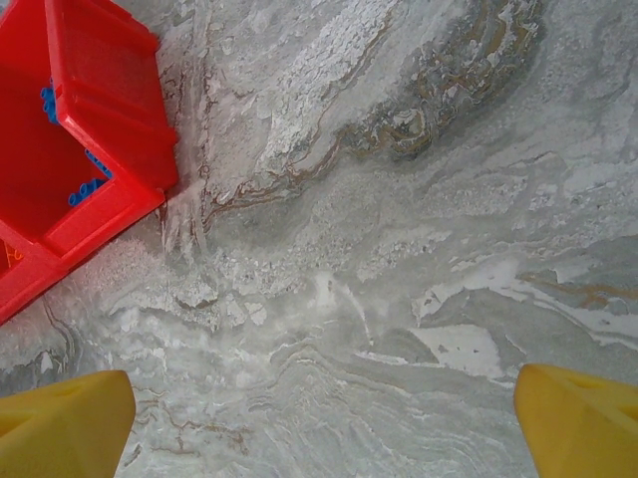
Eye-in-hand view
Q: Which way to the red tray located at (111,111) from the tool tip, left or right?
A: left
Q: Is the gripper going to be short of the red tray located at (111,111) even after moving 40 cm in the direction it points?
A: no
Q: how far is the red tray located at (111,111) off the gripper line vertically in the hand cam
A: up by 4.3 cm
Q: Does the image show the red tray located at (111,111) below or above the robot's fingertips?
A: above
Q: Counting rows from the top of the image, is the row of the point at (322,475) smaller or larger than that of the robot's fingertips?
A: larger
